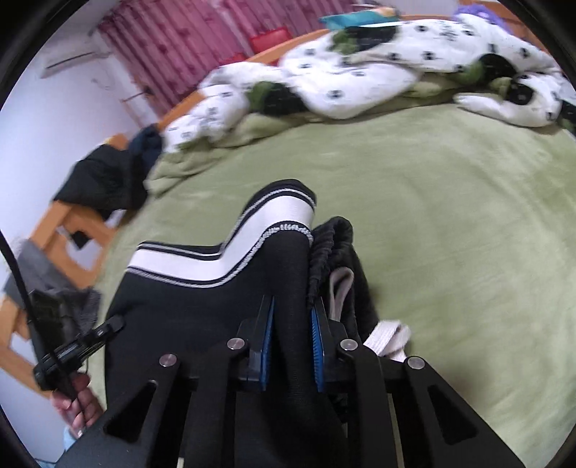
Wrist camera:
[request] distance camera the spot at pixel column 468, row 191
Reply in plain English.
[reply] Looking through the camera, the spot at pixel column 468, row 191 is about 8.6 in away.
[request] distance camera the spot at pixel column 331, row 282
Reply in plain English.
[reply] Looking through the camera, the spot at pixel column 331, row 282 is about 4.8 in away.
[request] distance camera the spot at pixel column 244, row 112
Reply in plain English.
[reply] Looking through the camera, the spot at pixel column 244, row 112 is about 22.4 in away.
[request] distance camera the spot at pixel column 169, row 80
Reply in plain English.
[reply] Looking through the camera, the spot at pixel column 169, row 80 is about 61.4 in away.
